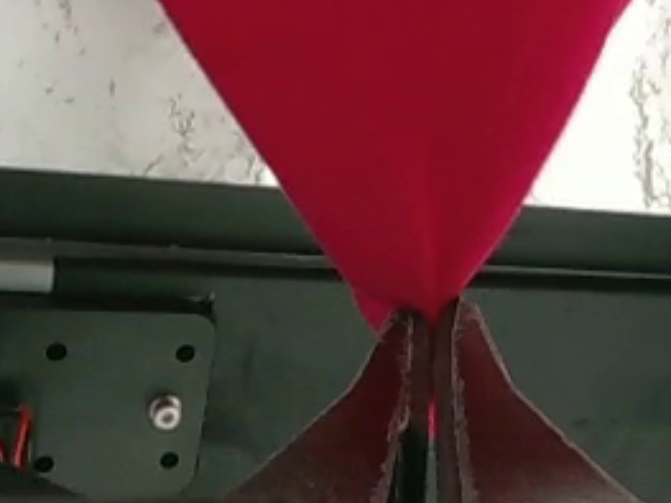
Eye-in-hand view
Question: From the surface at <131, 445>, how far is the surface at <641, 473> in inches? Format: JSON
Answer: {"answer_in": 8.9}

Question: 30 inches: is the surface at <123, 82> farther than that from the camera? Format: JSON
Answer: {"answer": false}

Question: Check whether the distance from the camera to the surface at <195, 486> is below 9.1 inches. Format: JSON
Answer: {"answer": false}

